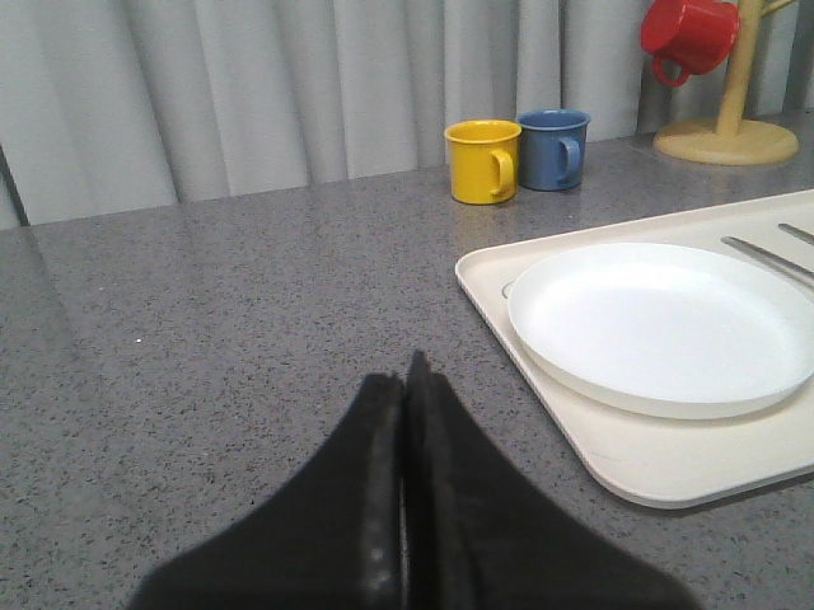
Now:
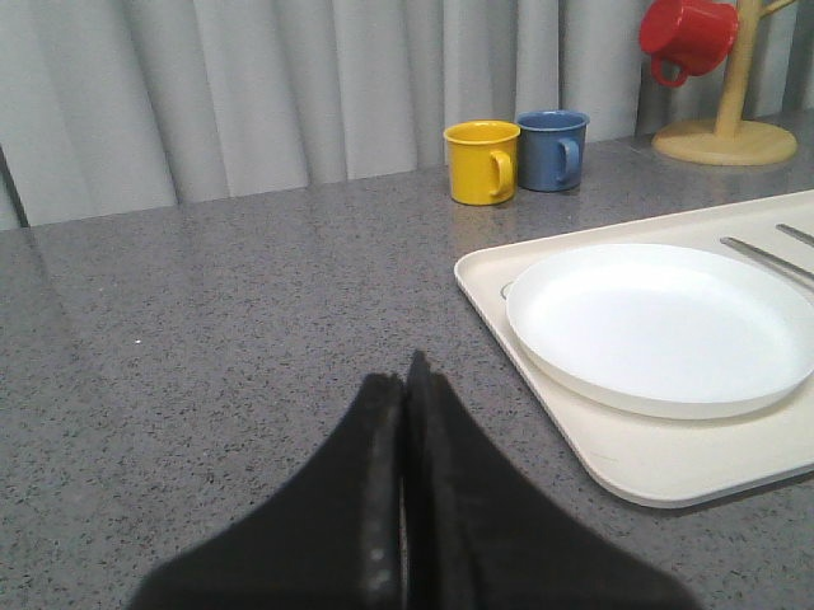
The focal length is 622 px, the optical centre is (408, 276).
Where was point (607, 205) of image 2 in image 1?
[608, 204]
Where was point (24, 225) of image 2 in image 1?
[24, 224]
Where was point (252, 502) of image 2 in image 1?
[253, 502]
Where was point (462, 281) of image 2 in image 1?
[463, 280]
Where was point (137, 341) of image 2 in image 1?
[138, 340]
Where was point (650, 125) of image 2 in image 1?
[651, 124]
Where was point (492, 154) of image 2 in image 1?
[493, 153]
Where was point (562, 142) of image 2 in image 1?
[563, 141]
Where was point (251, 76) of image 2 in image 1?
[251, 75]
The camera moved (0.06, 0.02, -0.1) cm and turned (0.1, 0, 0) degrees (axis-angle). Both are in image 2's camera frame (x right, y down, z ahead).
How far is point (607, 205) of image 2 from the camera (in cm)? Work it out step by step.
Match in image 1: (608, 204)
Lens distortion: small
Corrected for the turn = (608, 204) rotated by (-0.1, 0, 0) degrees = (608, 205)
Shift in x = 608 − 607 = 1 px, too small to triangulate
Depth by eye ≈ 61.3 cm
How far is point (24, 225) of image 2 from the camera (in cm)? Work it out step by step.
Match in image 1: (24, 224)
Lens distortion: small
Corrected for the turn = (24, 224) rotated by (-0.1, 0, 0) degrees = (24, 225)
Shift in x = 24 − 24 = 0 px, too small to triangulate
Depth by eye ≈ 67.3 cm
